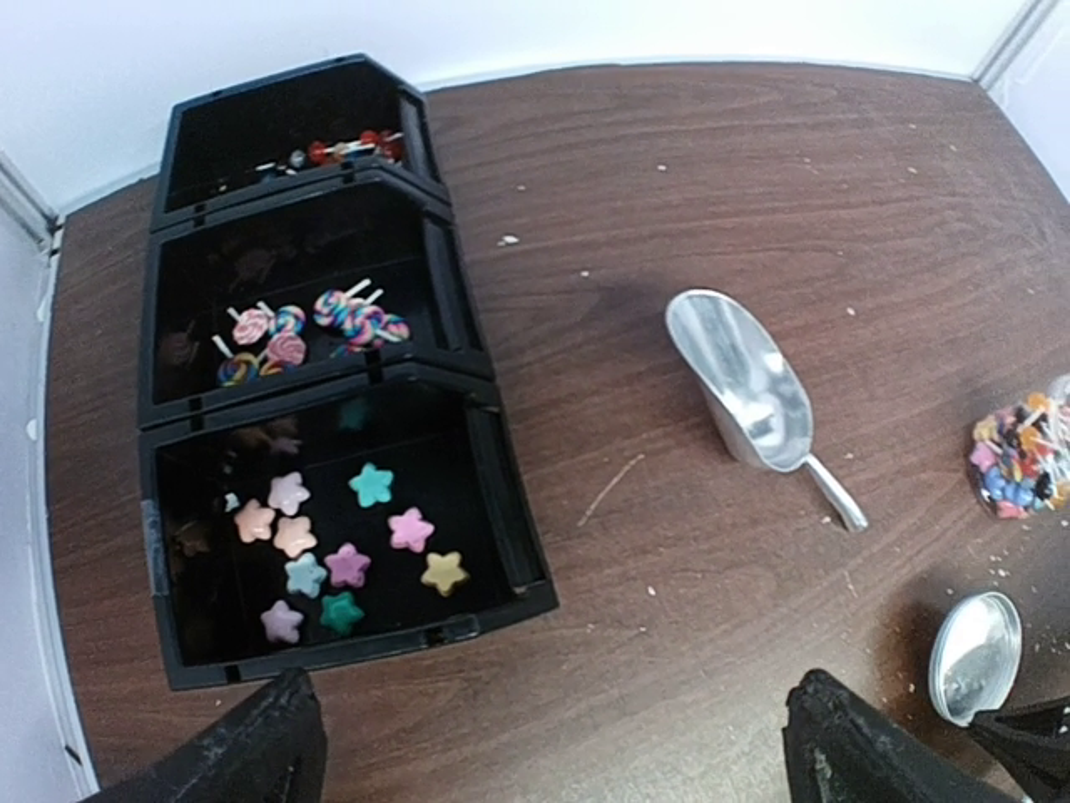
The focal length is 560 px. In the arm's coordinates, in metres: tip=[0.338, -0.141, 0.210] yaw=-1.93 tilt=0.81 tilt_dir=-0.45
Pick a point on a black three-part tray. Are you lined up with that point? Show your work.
Black three-part tray: at (410, 409)
Going straight down, the gripper lands at: (520, 660)
Offset right in the picture ≈ -0.056 m
Offset up in the picture ≈ 0.118 m
Picture right, in the arm's axes = (cos(yaw), sin(yaw)) = (cos(-1.93), sin(-1.93)) = (-0.352, -0.936)
Picture up, in the arm's axes = (-sin(yaw), cos(yaw)) = (0.936, -0.352)
Move = offset right × picture right + offset up × picture up = -0.056 × (-0.352, -0.936) + 0.118 × (0.936, -0.352) = (0.130, 0.011) m
New position = tip + move = (0.338, -0.141) + (0.130, 0.011) = (0.468, -0.130) m
Length of the move = √(0.130² + 0.011²) = 0.130 m
Lined up (within 0.02 m)? 0.130 ≥ 0.02, so no
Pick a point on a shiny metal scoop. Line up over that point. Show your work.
Shiny metal scoop: at (756, 397)
Going straight down, the gripper lands at: (520, 660)
Offset right in the picture ≈ 0.132 m
Offset up in the picture ≈ 0.140 m
Picture right, in the arm's axes = (cos(yaw), sin(yaw)) = (cos(-1.93), sin(-1.93)) = (-0.352, -0.936)
Picture up, in the arm's axes = (-sin(yaw), cos(yaw)) = (0.936, -0.352)
Move = offset right × picture right + offset up × picture up = 0.132 × (-0.352, -0.936) + 0.140 × (0.936, -0.352) = (0.085, -0.173) m
New position = tip + move = (0.338, -0.141) + (0.085, -0.173) = (0.423, -0.314) m
Length of the move = √(0.085² + (-0.173)²) = 0.193 m
Lined up before moving (within 0.02 m)? 0.193 ≥ 0.02, so no
